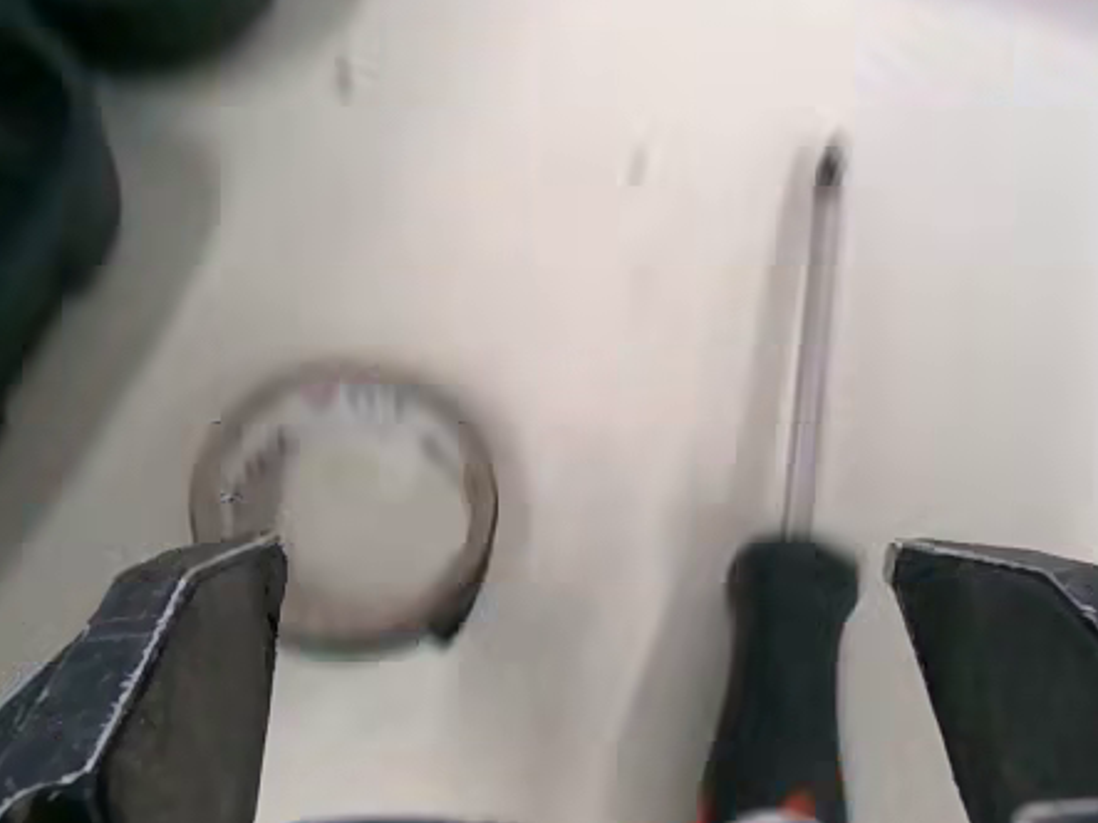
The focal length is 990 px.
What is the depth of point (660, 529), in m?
0.165
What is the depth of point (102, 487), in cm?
15.9
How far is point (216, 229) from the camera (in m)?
0.179
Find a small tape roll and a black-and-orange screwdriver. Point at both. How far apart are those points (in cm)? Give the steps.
Small tape roll: at (350, 501), depth ≈ 16.0 cm
Black-and-orange screwdriver: at (786, 583), depth ≈ 15.7 cm
Difference in the image plane ≈ 7.1 cm
Depth difference = 16.0 − 15.7 = 0.3 cm
Straight-line distance = √(difference in the image plane² + depth difference²) = √(7.1² + 0.3²) = 7.1 cm
